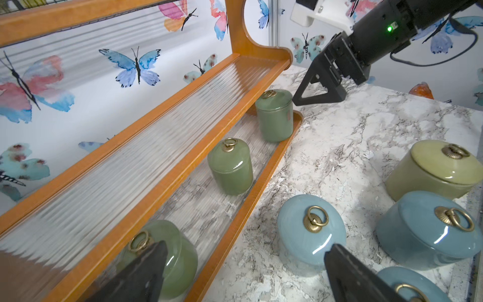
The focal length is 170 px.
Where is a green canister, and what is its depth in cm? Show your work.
Pixel: (274, 105)
Endpoints: (258, 116), (292, 114)
Size in the image = sqrt((292 - 258)^2 + (116 - 114)^2) = 34 px
Real size ≈ 7.4 cm
Distance = focal length * real size / size in the image = 170 * 7.4 / 34 = 37.0 cm
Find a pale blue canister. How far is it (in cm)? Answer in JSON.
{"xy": [413, 286], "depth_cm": 15.9}
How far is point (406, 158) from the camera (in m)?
0.27
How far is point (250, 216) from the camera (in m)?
0.31
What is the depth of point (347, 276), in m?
0.08
